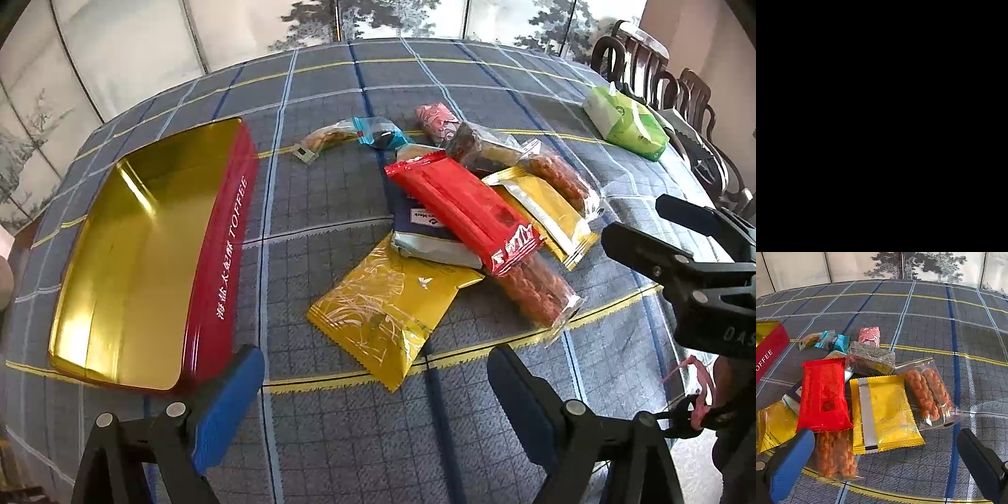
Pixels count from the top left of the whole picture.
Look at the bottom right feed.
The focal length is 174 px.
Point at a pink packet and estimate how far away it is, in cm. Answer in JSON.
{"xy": [869, 336], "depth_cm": 26.9}
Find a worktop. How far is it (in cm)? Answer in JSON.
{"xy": [987, 329], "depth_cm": 30.8}
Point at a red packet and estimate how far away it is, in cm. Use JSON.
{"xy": [824, 393], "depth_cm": 19.1}
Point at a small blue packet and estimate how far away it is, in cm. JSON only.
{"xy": [833, 342], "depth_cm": 27.4}
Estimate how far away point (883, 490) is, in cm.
14.7
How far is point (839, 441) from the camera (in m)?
0.170
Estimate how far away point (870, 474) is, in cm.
16.0
